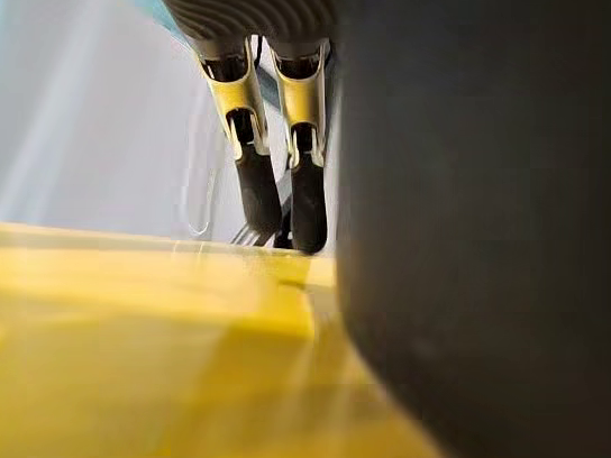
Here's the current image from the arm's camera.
> Looking at this photo, what's the depth of the point at (72, 374)? (Unit: cm)
10.7 cm
> Looking at this photo, what's the depth of the point at (437, 106)? (Unit: cm)
7.3 cm
> Looking at this photo, what's the depth of the point at (192, 149)? (Unit: cm)
80.0 cm
> Looking at this photo, what's the depth of the point at (228, 101)? (Unit: cm)
13.6 cm
> Looking at this photo, what's the depth of the point at (154, 202)? (Unit: cm)
81.7 cm
> Looking at this photo, what's the depth of the point at (33, 119)? (Unit: cm)
85.1 cm
> Estimate the distance that separates the point at (192, 149) and the point at (477, 414). (Unit: cm)
80.8 cm
> Work out how far the point at (477, 414) is from the camera's viewpoint. (Unit: cm)
7.6 cm
